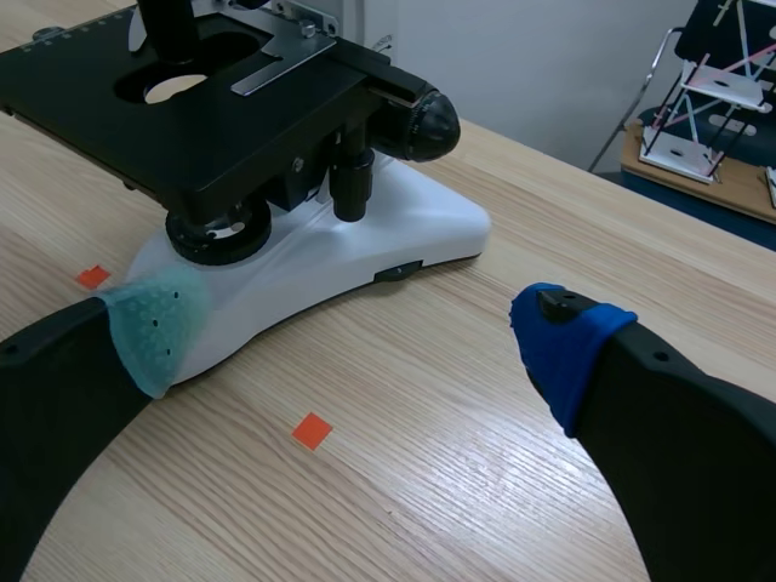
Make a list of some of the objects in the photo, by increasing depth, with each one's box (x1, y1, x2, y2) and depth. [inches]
- black and white microscope: [0, 0, 490, 582]; 7.7 in
- orange square sticker: [292, 412, 332, 450]; 12.4 in
- orange square sticker: [76, 266, 110, 290]; 14.5 in
- white wire rack: [589, 0, 776, 183]; 36.1 in

